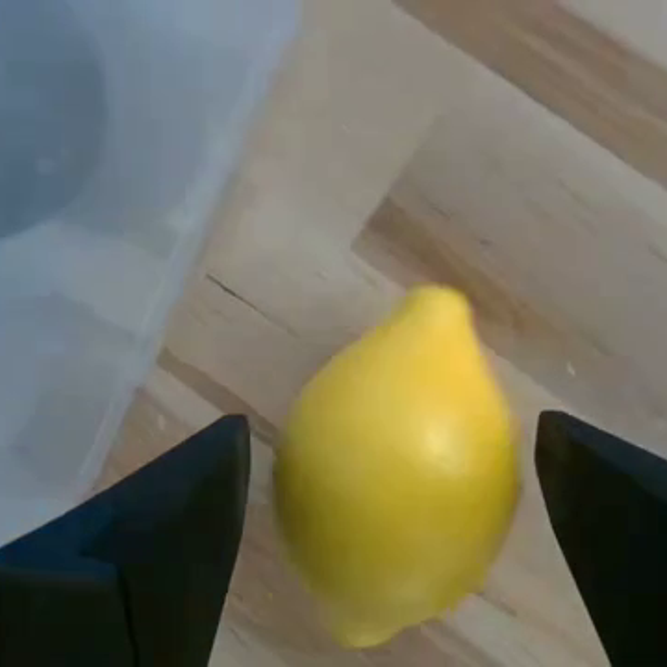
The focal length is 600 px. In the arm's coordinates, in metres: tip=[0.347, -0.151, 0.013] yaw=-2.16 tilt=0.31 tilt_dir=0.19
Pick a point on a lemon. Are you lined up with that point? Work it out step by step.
Lemon: at (399, 462)
Going straight down, the gripper lands at: (401, 436)
Error right in the image: about 0.001 m
Error up in the image: about 0.001 m
Image right, in the arm's axes = (cos(yaw), sin(yaw)) = (cos(-2.16), sin(-2.16)) = (-0.556, -0.831)
Image up, in the arm's axes = (-sin(yaw), cos(yaw)) = (0.831, -0.556)
Move = error right * image right + error up * image up = 0.001 * (-0.556, -0.831) + 0.001 * (0.831, -0.556) = (0.000, -0.001) m
Goal = tip + move = (0.347, -0.151) + (0.000, -0.001) = (0.347, -0.152) m
Length of the move = sqrt(0.000^2 + (-0.001)^2) = 0.001 m
Lined up (within 0.02 m)? 0.001 < 0.02, so yes
